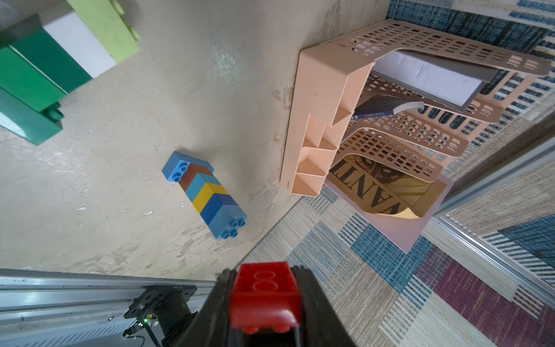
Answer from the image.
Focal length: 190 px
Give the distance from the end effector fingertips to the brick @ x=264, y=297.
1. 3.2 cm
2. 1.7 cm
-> 2
